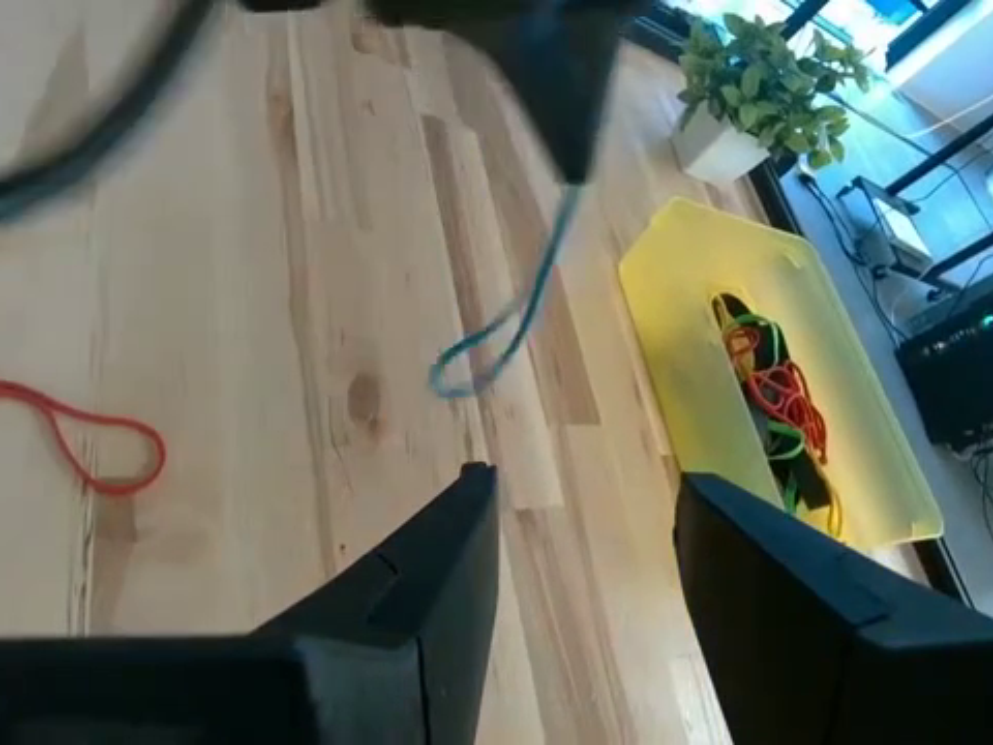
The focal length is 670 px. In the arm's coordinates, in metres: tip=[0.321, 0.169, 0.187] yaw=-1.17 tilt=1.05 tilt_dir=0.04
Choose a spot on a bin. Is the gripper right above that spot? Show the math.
Bin: pixel (687, 280)
Going straight down, the gripper lands at: (284, 670)
Offset right in the picture ~ 0.201 m
Offset up in the picture ~ 0.253 m
Picture right, in the arm's axes = (cos(yaw), sin(yaw)) = (cos(-1.17), sin(-1.17)) = (0.390, -0.921)
Picture up, in the arm's axes = (-sin(yaw), cos(yaw)) = (0.921, 0.390)
Move = offset right * picture right + offset up * picture up = 0.201 * (0.390, -0.921) + 0.253 * (0.921, 0.390) = (0.311, -0.086) m
New position = tip + move = (0.321, 0.169) + (0.311, -0.086) = (0.632, 0.083) m
Distance to move = sqrt(0.311**2 + (-0.086)**2) = 0.323 m
Lined up (within 0.02 m)? 0.323 >= 0.02, so no
